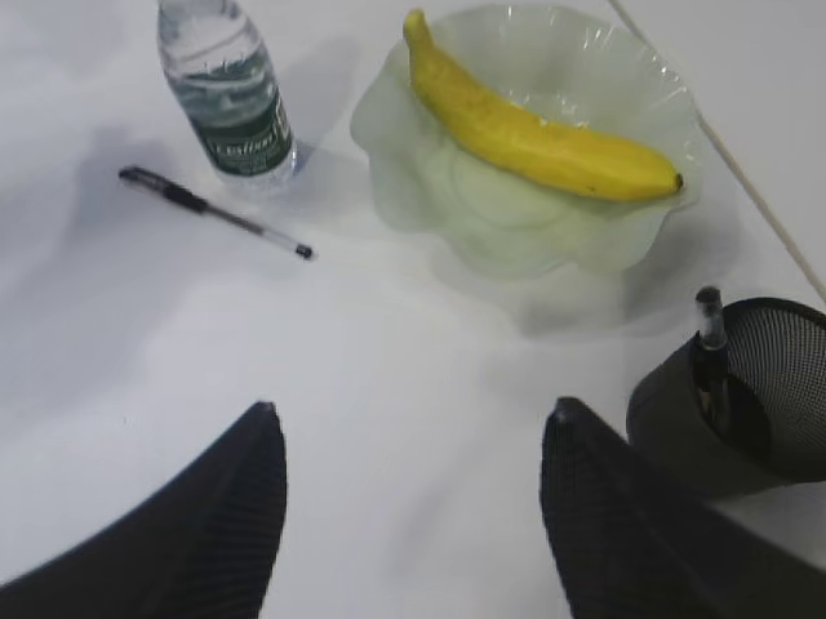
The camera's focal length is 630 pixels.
Prompt: So is the banana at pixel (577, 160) closer to the fingertips, or the pen at pixel (138, 177)?
Response: the banana

